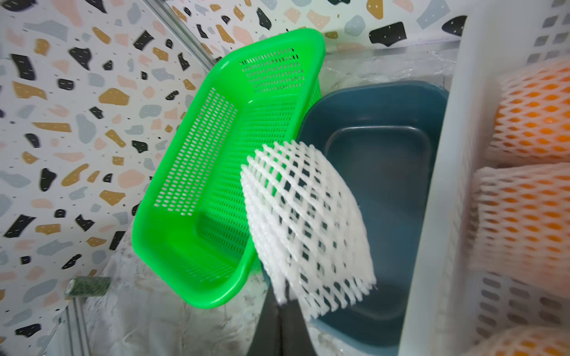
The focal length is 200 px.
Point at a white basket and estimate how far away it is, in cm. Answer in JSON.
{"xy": [505, 46], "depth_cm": 17.6}
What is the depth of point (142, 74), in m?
0.539
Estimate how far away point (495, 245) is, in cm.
13.7
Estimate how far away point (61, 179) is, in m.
0.479
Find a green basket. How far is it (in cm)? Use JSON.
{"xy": [258, 93], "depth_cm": 43.3}
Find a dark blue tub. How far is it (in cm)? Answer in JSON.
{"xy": [373, 128], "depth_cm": 28.0}
